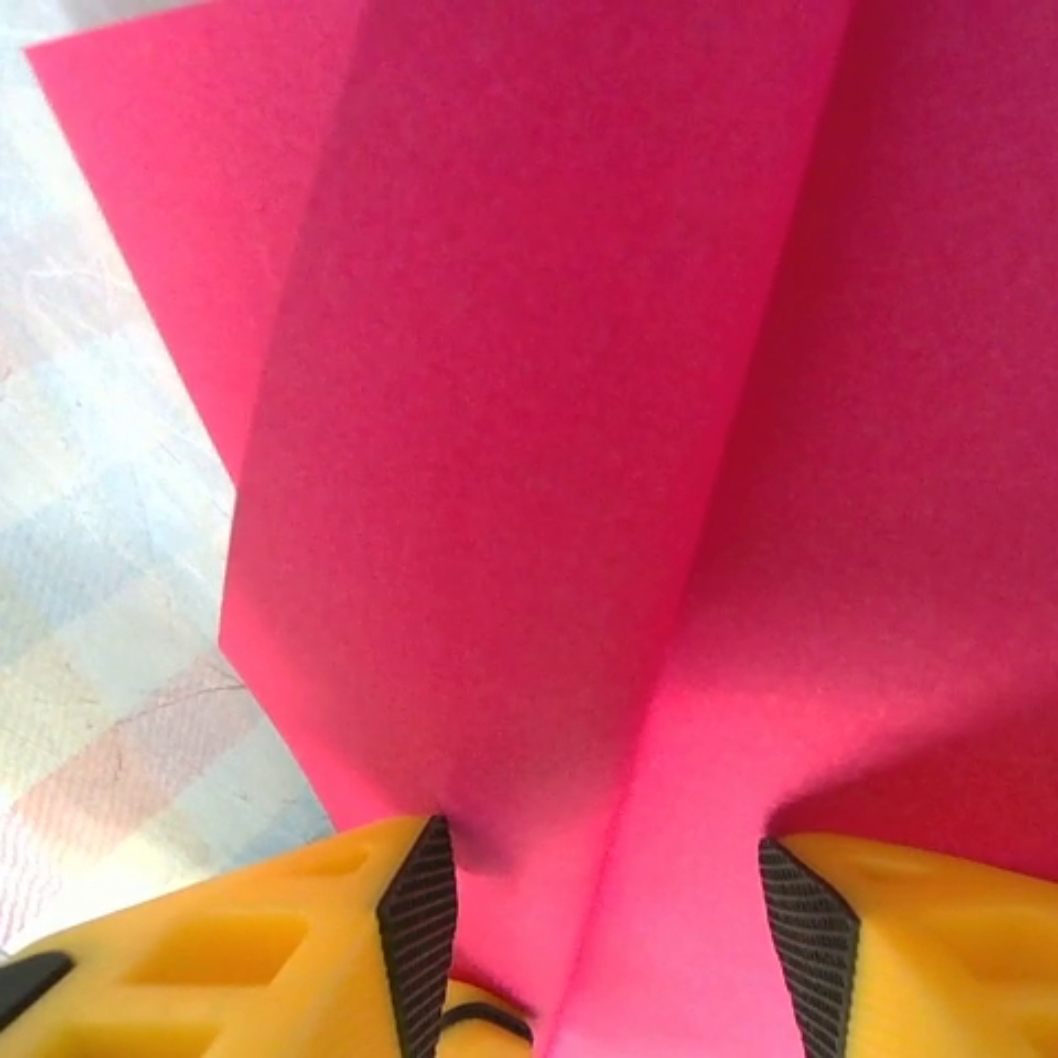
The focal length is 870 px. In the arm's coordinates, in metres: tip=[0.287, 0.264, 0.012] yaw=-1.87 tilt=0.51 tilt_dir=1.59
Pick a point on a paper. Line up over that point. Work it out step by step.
Paper: at (761, 446)
Spot straight below the gripper: (639, 826)
Gap right in the image ≈ 0.010 m
Gap up in the image ≈ 0.050 m
Image right, in the arm's axes = (cos(yaw), sin(yaw)) = (cos(-1.87), sin(-1.87)) = (-0.295, -0.956)
Image up, in the arm's axes = (-sin(yaw), cos(yaw)) = (0.956, -0.295)
Move = gap right × image right + gap up × image up = 0.010 × (-0.295, -0.956) + 0.050 × (0.956, -0.295) = (0.045, -0.024) m
Goal = tip + move = (0.287, 0.264) + (0.045, -0.024) = (0.332, 0.240) m
Length of the move = √(0.045² + (-0.024)²) = 0.051 m
Lined up already (within 0.02 m)? 0.051 ≥ 0.02, so no
